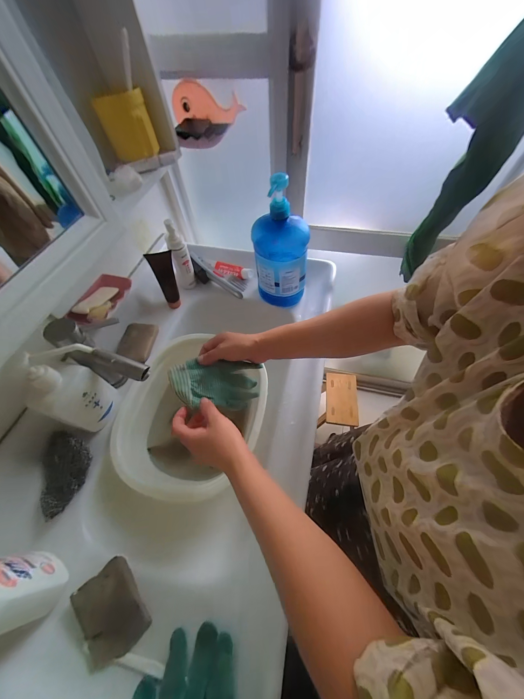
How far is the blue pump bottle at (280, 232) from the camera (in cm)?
49.4
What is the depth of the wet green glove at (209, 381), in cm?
41.6
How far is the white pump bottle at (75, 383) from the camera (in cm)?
38.9
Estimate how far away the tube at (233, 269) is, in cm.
64.1
